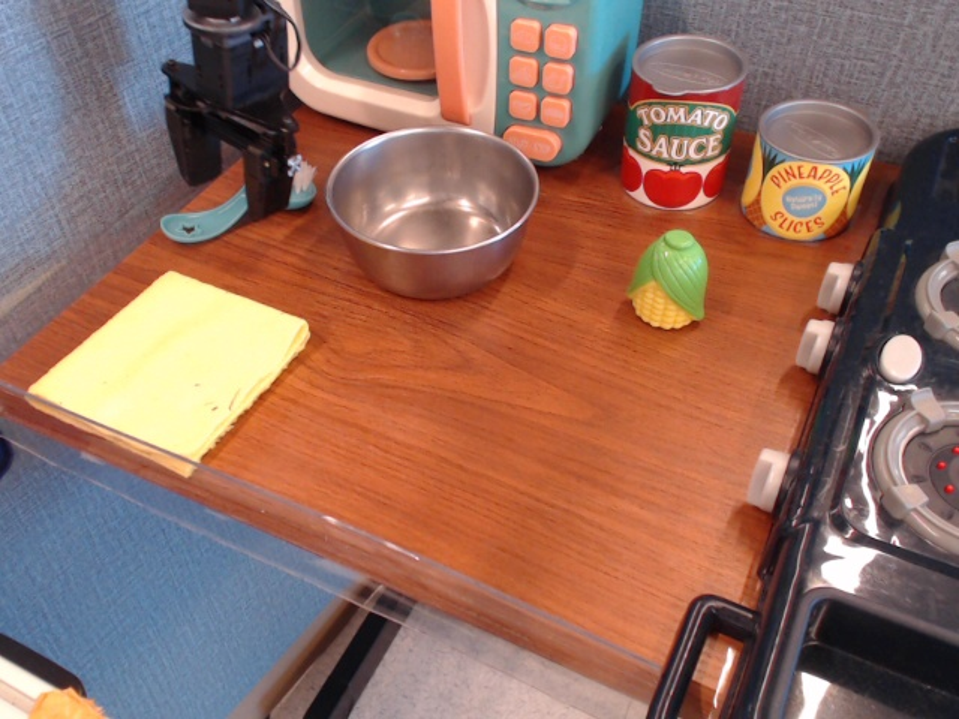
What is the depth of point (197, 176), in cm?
55.5
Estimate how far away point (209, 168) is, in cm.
56.0
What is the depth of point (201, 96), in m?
0.504
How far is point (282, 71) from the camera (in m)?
0.514
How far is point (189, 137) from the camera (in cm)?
53.5
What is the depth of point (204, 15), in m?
0.469
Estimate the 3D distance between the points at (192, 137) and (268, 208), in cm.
6.3
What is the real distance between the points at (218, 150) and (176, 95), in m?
0.043
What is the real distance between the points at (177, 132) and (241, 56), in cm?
7.3
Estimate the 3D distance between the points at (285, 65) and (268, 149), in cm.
5.4
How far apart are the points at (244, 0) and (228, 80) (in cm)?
4.2
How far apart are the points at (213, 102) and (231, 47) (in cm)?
3.7
